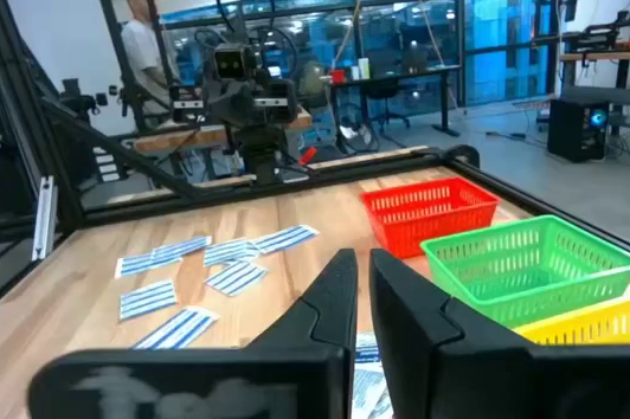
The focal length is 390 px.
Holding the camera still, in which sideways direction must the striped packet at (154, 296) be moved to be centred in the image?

right

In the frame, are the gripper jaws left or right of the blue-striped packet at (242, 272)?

right

